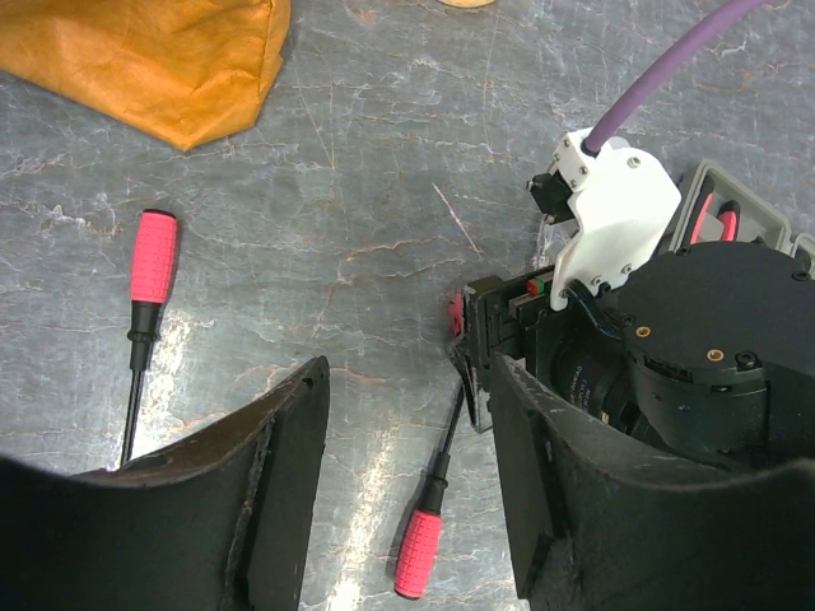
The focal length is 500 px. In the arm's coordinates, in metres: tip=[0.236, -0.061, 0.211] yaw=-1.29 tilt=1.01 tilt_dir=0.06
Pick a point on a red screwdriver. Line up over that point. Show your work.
Red screwdriver: pixel (154, 253)
Spot straight below the gripper: (313, 366)
Gap right in the image ≈ -0.098 m
Gap up in the image ≈ 0.067 m
Image right, in the arm's axes = (cos(yaw), sin(yaw)) = (cos(-1.29), sin(-1.29)) = (0.277, -0.961)
Image up, in the arm's axes = (-sin(yaw), cos(yaw)) = (0.961, 0.277)
Move = gap right · image right + gap up · image up = -0.098 · (0.277, -0.961) + 0.067 · (0.961, 0.277) = (0.037, 0.113) m
Goal = tip + move = (0.236, -0.061) + (0.037, 0.113) = (0.273, 0.052) m
Distance to move = √(0.037² + 0.113²) = 0.119 m
Lined up before the move (within 0.02 m)? 0.119 ≥ 0.02, so no
